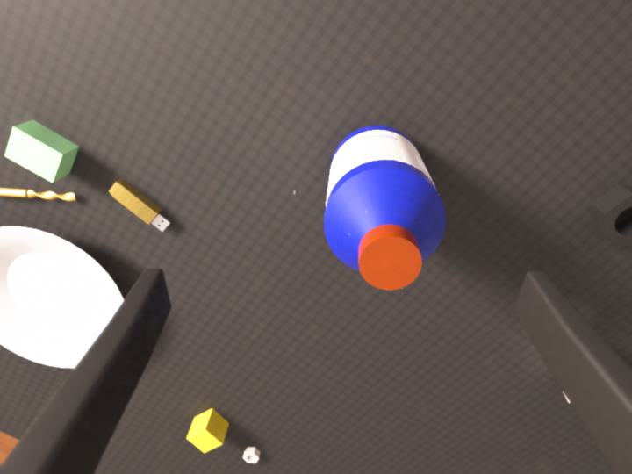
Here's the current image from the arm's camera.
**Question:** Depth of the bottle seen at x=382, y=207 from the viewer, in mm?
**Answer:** 217 millimeters

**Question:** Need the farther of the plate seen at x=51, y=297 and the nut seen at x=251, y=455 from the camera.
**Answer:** the nut

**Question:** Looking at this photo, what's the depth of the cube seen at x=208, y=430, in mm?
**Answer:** 445 millimeters

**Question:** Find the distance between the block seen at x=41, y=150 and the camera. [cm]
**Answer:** 31.8 centimeters

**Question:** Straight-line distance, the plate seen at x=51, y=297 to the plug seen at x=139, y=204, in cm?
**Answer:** 14.9 centimeters

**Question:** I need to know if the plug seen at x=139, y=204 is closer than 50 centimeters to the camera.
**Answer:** yes

